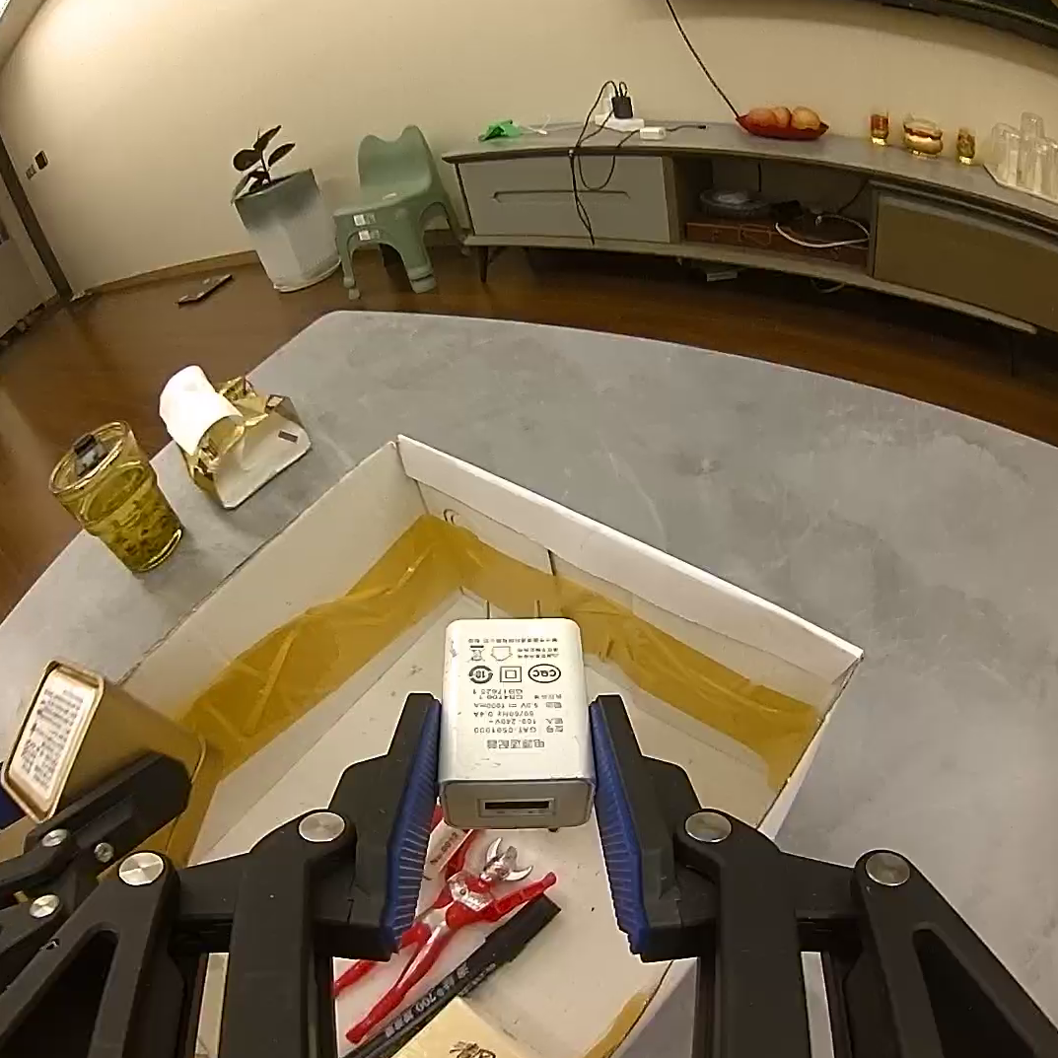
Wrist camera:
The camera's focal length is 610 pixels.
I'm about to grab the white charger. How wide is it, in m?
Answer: About 0.03 m.
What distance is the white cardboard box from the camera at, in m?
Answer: About 0.21 m.
